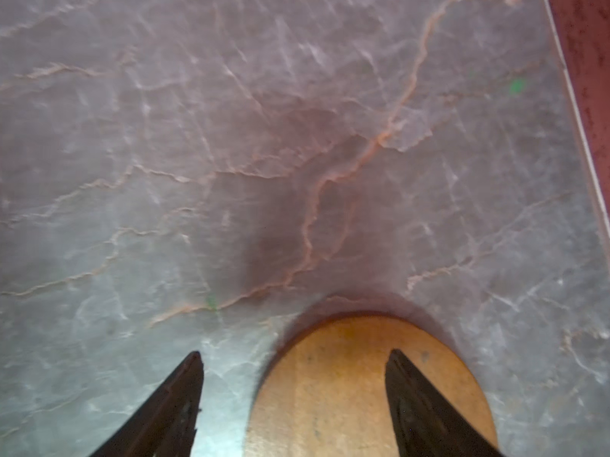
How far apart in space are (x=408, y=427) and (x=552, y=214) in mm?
125

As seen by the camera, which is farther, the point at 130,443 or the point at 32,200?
the point at 32,200

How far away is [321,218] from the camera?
0.410ft

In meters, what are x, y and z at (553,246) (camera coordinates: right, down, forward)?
(0.121, 0.008, 0.134)

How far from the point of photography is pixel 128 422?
0.211 ft

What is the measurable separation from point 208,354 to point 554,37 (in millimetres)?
230

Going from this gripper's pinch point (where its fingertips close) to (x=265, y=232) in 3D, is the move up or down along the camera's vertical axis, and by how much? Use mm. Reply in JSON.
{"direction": "up", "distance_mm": 46}

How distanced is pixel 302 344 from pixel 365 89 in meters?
0.117

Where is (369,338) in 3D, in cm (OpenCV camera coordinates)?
(2.7, 4.4, 11.3)

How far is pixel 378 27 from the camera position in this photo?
0.428 ft

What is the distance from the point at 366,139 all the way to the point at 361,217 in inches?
1.44

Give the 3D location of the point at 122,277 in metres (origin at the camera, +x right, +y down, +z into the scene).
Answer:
(-0.086, 0.021, 0.116)

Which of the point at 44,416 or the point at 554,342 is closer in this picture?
the point at 44,416

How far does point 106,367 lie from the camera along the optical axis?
115 mm

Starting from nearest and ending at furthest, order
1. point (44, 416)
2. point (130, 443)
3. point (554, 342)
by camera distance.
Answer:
point (130, 443), point (44, 416), point (554, 342)

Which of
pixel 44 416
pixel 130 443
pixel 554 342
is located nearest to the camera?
pixel 130 443

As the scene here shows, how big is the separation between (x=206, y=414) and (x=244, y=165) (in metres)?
0.110

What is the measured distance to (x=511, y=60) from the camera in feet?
0.446

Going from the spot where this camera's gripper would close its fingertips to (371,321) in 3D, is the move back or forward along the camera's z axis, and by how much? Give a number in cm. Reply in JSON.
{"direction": "forward", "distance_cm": 1.9}

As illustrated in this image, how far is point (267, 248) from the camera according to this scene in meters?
0.122

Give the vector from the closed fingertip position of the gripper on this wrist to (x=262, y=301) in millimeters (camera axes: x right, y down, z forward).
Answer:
(-14, -16, 26)

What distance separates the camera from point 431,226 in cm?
12.9

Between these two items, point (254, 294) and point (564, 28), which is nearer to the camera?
point (254, 294)

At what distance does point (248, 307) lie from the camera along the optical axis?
12.1 centimetres

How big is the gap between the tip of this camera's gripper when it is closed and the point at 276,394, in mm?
24

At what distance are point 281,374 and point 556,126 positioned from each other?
17.6 centimetres

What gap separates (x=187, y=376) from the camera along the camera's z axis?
0.273 ft
